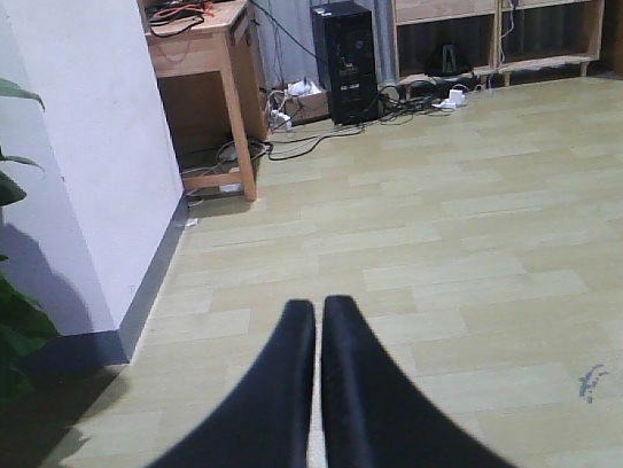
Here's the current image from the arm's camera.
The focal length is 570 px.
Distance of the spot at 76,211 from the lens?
1.34 metres
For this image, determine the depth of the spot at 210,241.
2.10 metres
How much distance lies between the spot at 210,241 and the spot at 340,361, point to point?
2.04 metres
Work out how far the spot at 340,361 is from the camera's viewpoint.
0.09 metres
